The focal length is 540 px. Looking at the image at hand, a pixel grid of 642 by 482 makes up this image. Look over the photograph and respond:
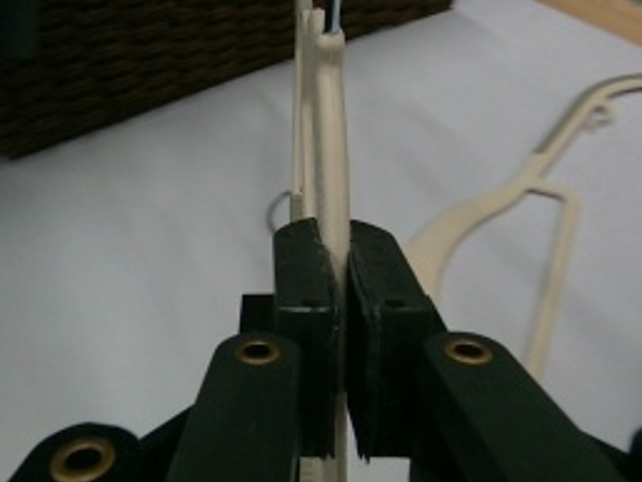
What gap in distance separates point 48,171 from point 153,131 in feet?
0.239

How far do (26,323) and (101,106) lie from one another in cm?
15.8

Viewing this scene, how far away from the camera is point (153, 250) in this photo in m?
0.288

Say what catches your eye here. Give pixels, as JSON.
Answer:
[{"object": "cream plastic hanger", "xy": [323, 121]}]

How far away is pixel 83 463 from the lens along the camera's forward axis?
0.186 ft

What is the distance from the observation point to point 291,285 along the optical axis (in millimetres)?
81

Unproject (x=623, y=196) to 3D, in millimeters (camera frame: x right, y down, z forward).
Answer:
(161, -24, 302)

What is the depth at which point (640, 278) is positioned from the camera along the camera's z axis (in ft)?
0.871

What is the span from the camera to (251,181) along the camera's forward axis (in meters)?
0.323

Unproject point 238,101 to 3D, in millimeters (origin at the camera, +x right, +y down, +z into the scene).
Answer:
(-59, -99, 381)

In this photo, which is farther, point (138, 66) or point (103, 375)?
point (138, 66)

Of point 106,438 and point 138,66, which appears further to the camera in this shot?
point 138,66

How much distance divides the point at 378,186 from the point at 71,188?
7.40 inches

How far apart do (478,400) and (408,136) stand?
297mm

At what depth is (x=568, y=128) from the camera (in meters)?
0.337

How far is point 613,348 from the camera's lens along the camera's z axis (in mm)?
241

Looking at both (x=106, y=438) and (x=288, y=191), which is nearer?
(x=106, y=438)

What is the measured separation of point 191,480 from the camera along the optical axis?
4.9cm
